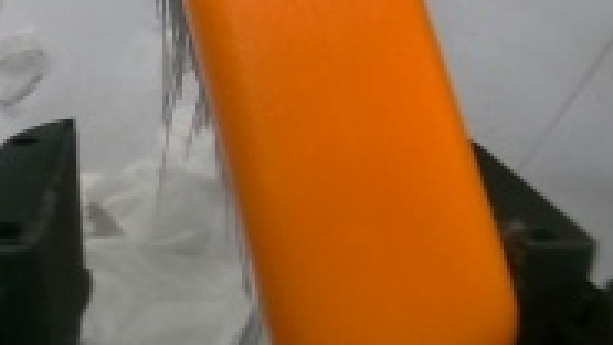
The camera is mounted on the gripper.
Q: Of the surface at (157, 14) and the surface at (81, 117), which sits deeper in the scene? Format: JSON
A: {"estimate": "surface at (157, 14)"}
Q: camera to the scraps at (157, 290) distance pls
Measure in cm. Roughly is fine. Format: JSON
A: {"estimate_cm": 19}
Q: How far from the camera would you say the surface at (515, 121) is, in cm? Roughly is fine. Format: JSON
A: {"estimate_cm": 28}
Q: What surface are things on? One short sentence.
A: They are on a pale, whitish-grey flat surface.
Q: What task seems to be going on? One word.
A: Sweeping
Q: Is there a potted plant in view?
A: No, there isn't one.
